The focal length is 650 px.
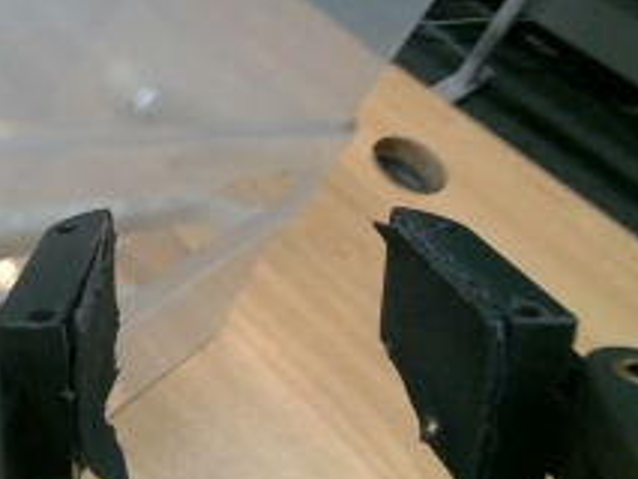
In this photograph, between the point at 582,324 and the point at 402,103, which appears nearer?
the point at 582,324

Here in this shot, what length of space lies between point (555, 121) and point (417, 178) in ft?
5.11

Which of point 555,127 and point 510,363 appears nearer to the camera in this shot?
point 510,363

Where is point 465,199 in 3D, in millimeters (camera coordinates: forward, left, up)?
(418, -86, 25)

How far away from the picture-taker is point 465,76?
1.73m

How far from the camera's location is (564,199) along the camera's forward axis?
0.46m

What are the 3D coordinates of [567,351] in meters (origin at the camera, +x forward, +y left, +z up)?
(0.077, -0.026, -0.012)

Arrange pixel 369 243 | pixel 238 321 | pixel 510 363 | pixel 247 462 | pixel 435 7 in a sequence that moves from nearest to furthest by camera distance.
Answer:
pixel 510 363, pixel 247 462, pixel 238 321, pixel 369 243, pixel 435 7

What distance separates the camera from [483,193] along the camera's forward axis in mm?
427

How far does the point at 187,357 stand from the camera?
27.7 cm

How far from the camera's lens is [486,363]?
7.8 cm

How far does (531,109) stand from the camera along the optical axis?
6.035 feet

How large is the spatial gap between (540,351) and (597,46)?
167.6 centimetres

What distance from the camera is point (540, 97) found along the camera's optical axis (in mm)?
1891

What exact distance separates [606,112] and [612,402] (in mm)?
2074

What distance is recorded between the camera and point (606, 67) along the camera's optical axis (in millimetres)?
1601

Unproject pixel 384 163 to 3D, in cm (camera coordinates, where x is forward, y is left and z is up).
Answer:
(41.2, -3.8, 4.7)

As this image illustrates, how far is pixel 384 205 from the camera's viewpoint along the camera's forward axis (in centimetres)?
38.5

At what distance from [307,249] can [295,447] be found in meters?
0.11

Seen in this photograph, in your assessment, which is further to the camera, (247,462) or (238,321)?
(238,321)

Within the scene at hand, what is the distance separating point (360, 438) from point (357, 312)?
65mm

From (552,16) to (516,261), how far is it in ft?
4.46

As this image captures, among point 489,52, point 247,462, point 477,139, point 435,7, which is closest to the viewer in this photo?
point 247,462
